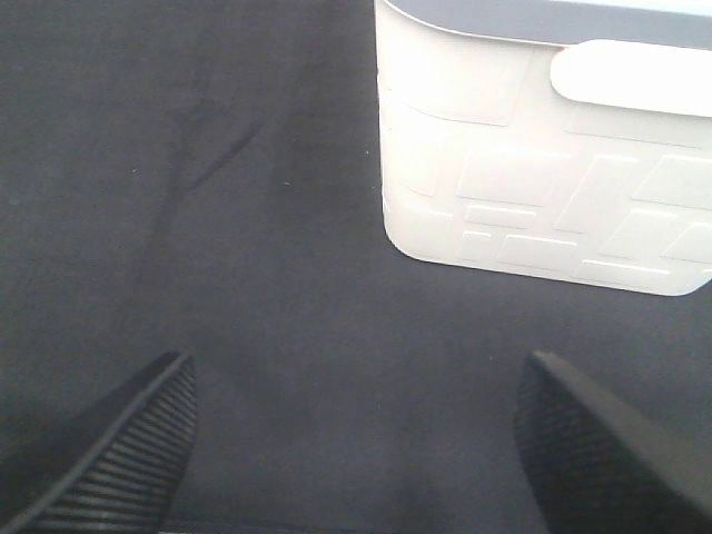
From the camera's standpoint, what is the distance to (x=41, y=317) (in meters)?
0.348

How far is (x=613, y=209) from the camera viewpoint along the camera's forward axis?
0.284 m

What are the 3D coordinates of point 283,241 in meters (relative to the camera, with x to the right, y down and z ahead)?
(-0.050, -0.004, 0.378)

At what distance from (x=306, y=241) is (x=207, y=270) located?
0.222 feet

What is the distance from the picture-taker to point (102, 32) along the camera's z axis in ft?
1.629

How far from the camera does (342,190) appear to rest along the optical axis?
40.2 cm

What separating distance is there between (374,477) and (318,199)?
18.9 centimetres

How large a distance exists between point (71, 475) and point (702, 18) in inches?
8.29

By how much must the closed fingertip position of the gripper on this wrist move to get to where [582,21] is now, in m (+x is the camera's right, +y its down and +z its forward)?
(0.076, -0.108, 0.070)

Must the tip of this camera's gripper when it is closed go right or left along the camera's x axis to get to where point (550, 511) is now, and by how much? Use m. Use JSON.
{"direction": "right", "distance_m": 0.036}

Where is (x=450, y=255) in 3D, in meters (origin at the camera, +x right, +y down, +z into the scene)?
(0.060, 0.005, 0.353)

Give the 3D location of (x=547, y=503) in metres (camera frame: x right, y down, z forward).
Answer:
(0.036, 0.048, 0.106)

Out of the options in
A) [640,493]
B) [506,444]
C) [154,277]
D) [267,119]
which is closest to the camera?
[640,493]

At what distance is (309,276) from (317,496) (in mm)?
132

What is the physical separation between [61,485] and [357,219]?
12.79 inches

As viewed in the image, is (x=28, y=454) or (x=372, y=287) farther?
(x=372, y=287)

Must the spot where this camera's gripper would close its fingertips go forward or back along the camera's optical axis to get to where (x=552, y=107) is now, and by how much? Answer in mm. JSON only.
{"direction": "forward", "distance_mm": 111}

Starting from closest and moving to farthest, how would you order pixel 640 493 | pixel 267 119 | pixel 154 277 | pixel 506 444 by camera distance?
pixel 640 493
pixel 506 444
pixel 154 277
pixel 267 119

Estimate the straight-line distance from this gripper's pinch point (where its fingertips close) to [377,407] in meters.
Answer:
0.207

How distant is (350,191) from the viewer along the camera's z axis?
0.401 metres

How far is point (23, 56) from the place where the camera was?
0.480 metres

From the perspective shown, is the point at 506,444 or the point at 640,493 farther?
the point at 506,444

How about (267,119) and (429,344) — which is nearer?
(429,344)

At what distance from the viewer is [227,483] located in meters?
0.297

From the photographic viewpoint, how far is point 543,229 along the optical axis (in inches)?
12.25

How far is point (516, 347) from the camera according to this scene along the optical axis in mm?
337

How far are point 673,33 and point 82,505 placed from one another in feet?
0.687
